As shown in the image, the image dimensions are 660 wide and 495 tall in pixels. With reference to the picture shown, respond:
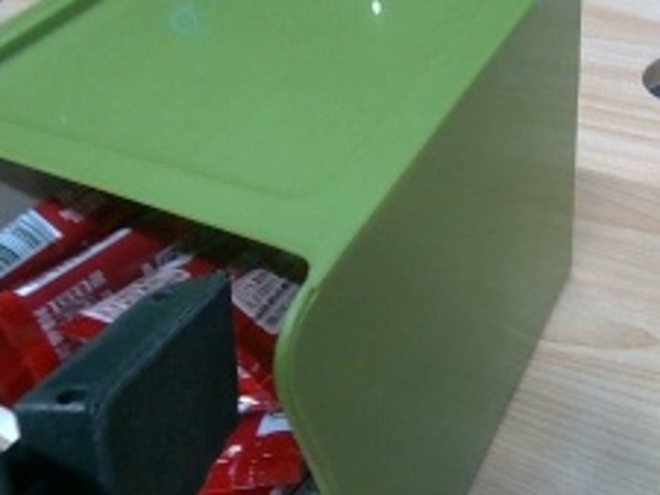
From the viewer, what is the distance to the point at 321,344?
3.79 inches

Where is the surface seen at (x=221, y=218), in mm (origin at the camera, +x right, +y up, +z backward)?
(-17, 5, -107)

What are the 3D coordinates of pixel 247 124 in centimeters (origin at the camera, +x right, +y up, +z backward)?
(-1.6, 2.4, -13.1)

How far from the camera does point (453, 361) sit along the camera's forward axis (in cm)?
14.8

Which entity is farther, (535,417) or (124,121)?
(535,417)

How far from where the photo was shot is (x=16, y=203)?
19.7 cm

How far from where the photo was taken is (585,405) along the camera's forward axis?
0.661 feet

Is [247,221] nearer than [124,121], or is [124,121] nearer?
[247,221]

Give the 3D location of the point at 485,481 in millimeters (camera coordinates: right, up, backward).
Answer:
(49, -74, -194)

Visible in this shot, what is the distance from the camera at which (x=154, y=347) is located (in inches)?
2.90

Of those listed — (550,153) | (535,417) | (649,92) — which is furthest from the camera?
(649,92)

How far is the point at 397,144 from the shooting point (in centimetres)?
11.0

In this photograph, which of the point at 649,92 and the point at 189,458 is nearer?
the point at 189,458

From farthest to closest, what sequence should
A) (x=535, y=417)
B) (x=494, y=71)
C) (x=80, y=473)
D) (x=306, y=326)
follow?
1. (x=535, y=417)
2. (x=494, y=71)
3. (x=306, y=326)
4. (x=80, y=473)

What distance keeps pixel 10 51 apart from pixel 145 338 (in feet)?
0.440

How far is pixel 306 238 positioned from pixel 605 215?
200 mm

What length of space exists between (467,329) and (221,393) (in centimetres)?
7.9

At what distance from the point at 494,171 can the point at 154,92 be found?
0.077 meters

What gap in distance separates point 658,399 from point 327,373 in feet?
0.486

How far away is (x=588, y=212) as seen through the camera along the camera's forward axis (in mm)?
261

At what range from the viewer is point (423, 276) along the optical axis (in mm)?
122

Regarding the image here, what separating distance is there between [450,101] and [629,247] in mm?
162

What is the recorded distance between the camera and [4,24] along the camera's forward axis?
18.6 centimetres
